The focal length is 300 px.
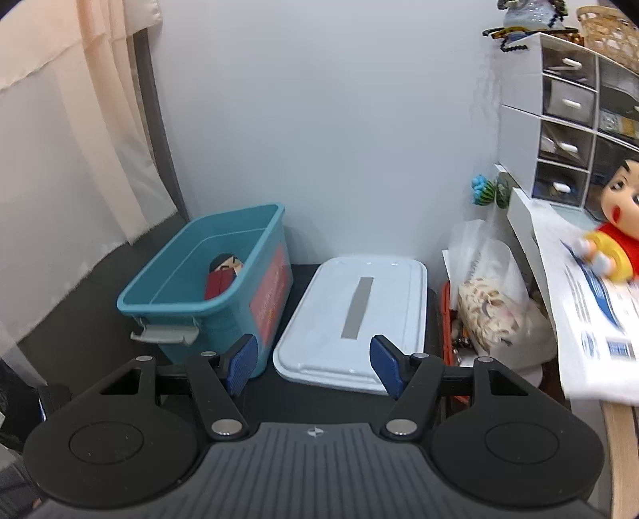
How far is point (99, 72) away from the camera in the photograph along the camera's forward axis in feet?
1.04

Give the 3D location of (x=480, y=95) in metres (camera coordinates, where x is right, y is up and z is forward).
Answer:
(0.234, 0.253, 0.322)

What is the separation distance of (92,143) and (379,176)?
0.47m

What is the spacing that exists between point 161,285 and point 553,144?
21.91 inches

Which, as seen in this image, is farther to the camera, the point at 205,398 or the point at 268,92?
the point at 268,92

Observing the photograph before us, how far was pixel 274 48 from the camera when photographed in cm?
37.7

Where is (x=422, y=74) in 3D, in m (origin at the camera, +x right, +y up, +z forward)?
(0.152, 0.283, 0.338)

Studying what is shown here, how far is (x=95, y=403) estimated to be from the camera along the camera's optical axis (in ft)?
0.18

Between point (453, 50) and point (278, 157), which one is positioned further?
point (278, 157)

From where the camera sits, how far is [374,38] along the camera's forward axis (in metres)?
0.33

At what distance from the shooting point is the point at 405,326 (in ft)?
1.29

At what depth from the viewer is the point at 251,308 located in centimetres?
35.8

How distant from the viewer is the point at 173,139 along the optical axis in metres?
0.53

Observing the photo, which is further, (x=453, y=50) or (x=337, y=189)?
(x=337, y=189)

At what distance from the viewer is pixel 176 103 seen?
0.48 metres

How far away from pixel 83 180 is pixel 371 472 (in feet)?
1.66

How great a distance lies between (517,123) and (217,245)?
0.54 metres
